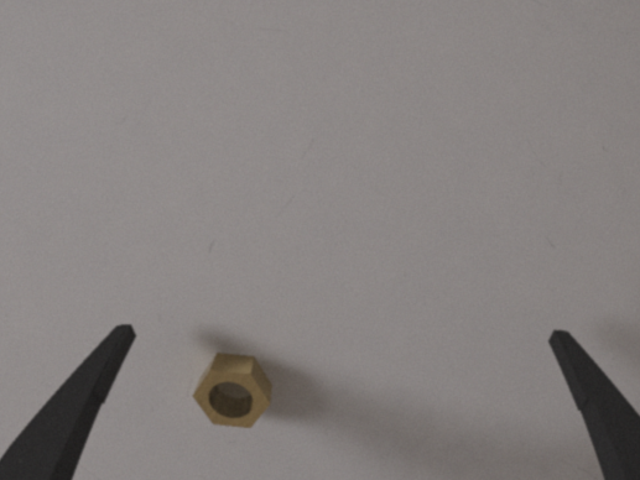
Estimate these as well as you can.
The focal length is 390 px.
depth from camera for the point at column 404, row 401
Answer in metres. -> 0.116 metres
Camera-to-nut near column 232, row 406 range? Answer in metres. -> 0.108 metres
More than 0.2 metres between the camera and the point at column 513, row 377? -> Nope
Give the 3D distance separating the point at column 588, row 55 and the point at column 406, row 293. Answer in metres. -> 0.096 metres
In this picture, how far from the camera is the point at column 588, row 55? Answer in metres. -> 0.094 metres
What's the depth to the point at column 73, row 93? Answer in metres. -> 0.091 metres
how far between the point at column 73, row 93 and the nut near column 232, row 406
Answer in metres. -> 0.102 metres
